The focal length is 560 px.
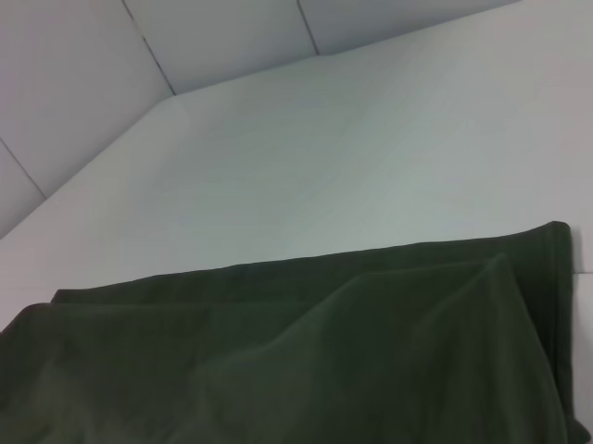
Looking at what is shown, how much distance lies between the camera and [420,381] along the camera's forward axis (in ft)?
1.11

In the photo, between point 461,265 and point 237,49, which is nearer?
point 461,265

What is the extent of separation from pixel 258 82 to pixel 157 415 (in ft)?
2.47

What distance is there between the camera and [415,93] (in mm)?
717

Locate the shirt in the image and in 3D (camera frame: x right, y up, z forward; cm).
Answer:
(306, 362), at (0.3, -9.9, 40.0)

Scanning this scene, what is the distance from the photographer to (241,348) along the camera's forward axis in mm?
442

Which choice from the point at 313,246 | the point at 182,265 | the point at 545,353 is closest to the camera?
the point at 545,353

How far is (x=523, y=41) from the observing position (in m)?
0.71

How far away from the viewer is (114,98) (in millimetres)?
1127

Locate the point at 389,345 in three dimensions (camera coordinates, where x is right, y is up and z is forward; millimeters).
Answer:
(59, -81, 375)

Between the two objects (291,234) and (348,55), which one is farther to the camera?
(348,55)

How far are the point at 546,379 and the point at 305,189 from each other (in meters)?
0.36

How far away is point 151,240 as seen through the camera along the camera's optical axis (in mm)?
678

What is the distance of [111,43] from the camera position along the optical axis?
3.667 feet

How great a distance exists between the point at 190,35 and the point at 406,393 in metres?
0.96

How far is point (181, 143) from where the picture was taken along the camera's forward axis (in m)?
0.94

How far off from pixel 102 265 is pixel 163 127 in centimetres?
45.6

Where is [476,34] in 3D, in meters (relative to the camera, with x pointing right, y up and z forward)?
(0.247, 0.267, 0.799)
